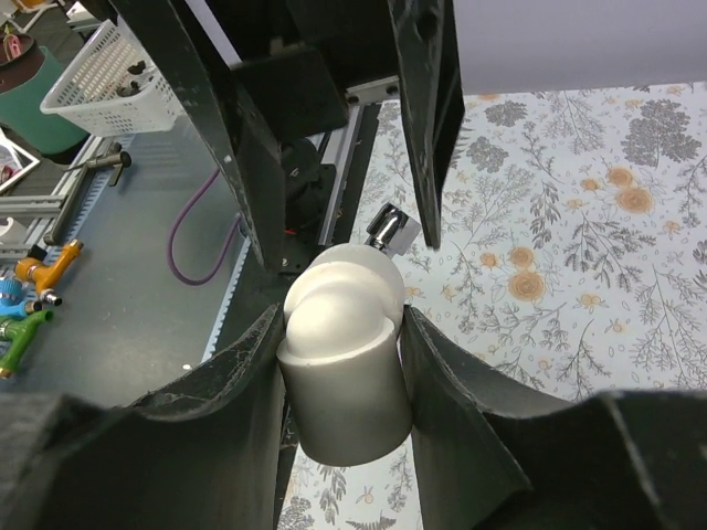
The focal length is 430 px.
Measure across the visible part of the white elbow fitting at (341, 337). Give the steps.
Physical span: about 6.5 cm
Opposite edges: (337, 247), (348, 465)
Apparent span = sqrt((348 - 337)^2 + (465 - 247)^2) = 218 px
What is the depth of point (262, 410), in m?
0.085
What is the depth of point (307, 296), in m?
0.118
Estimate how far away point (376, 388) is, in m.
0.108
